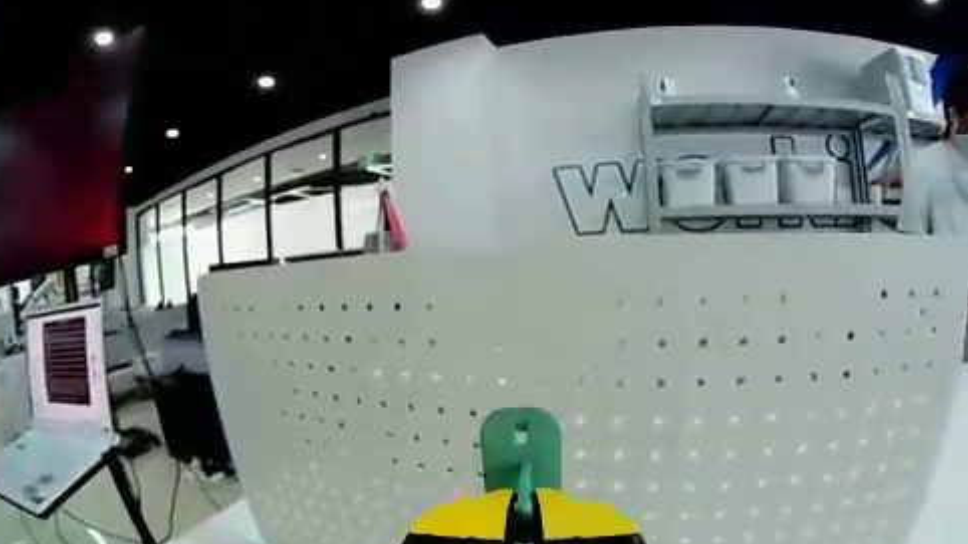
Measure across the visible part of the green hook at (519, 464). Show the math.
Actual size: about 2.4 cm
Edges: (482, 464), (561, 464)
Size in the image = 561 - 482 = 79 px
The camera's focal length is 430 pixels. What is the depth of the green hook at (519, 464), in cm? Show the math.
Depth = focal length * actual size / size in the image = 430 * 2.4 / 79 = 13.1 cm
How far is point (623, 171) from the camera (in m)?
2.537
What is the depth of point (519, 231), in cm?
274.2
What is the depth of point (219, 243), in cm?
424.8
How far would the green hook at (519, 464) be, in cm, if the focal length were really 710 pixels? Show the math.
Depth = focal length * actual size / size in the image = 710 * 2.4 / 79 = 21.6 cm
